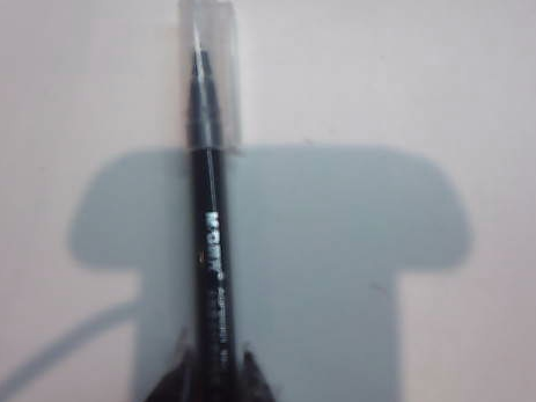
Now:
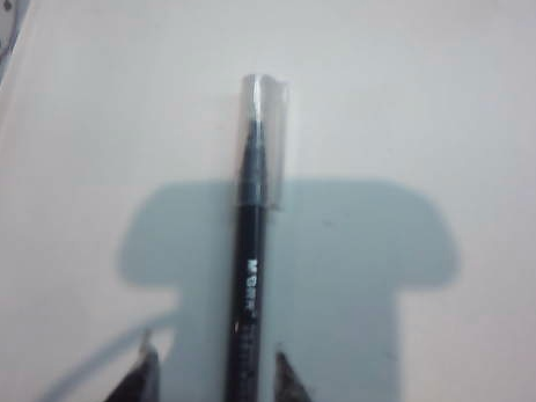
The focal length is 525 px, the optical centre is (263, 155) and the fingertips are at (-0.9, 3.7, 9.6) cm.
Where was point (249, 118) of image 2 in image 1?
[191, 49]
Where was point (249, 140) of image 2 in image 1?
[193, 74]
